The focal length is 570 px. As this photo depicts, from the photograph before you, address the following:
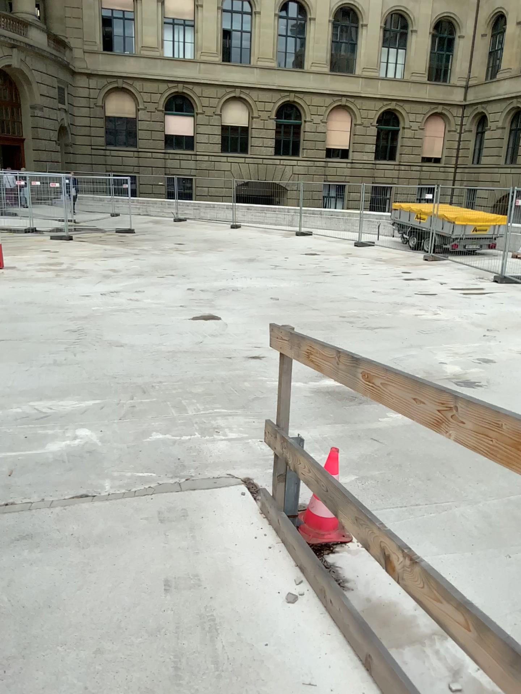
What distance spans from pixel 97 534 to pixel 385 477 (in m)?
1.83

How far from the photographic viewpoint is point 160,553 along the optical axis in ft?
8.94

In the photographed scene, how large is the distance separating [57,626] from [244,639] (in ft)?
2.38

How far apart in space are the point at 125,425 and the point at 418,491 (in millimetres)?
2188

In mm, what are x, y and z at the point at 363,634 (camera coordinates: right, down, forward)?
(361, 1025, 2035)

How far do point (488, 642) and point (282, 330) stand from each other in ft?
5.64

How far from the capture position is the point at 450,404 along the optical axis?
148 centimetres

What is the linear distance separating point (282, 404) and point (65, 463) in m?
1.62

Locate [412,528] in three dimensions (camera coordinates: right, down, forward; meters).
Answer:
(0.85, 1.03, 3.22)

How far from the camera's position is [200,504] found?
3.23 metres

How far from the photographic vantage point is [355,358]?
203cm

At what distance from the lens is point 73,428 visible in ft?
14.1

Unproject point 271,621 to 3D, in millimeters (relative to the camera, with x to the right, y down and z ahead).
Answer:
(38, 1077, 2242)

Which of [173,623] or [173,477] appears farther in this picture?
[173,477]

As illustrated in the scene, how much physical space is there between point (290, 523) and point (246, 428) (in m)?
1.41

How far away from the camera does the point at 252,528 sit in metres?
2.97

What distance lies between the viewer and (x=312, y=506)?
3.17 metres

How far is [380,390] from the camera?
184cm

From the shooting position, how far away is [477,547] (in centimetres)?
309
